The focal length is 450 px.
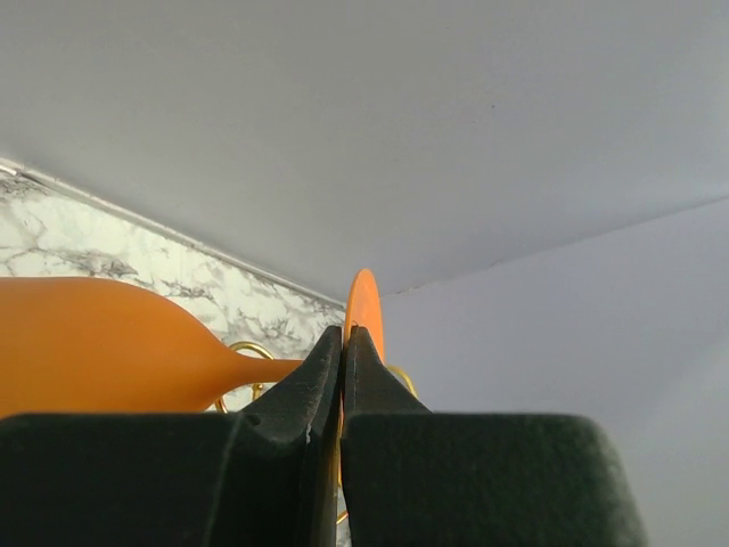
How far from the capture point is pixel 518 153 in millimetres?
625

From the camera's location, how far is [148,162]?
0.532 meters

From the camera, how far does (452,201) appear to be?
738 millimetres

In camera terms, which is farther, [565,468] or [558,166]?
[558,166]

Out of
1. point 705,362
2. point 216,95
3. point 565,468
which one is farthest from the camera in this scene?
point 705,362

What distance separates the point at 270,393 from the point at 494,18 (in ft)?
1.410

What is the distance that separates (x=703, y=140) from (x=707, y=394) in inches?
19.23

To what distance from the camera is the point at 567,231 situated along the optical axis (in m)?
0.950

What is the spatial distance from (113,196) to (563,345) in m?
0.906

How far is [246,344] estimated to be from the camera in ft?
2.440

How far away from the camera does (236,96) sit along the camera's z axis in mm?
452

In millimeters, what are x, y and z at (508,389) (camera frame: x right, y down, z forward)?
(323, 253, 1025)

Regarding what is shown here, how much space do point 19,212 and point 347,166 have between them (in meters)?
0.379

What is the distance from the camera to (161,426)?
0.109 ft

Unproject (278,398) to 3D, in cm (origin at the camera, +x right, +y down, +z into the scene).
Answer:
(-1.7, 2.3, 8.6)

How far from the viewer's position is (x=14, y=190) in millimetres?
481

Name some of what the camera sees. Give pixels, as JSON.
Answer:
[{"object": "bowl", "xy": [104, 348]}]
